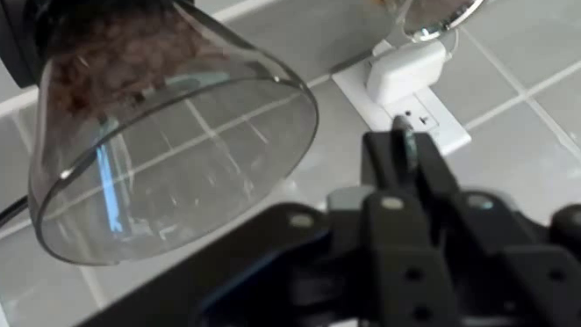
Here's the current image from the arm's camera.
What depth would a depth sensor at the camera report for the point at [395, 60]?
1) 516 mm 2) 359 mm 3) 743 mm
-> 1)
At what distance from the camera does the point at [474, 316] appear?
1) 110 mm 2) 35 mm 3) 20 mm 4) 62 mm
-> 1)
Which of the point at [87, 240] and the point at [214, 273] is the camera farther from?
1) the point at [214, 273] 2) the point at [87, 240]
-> 2)
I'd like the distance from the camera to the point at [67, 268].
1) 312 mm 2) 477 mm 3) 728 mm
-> 2)
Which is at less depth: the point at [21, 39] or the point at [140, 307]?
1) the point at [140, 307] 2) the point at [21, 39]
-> 1)
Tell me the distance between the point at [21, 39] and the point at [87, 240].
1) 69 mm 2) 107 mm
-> 2)
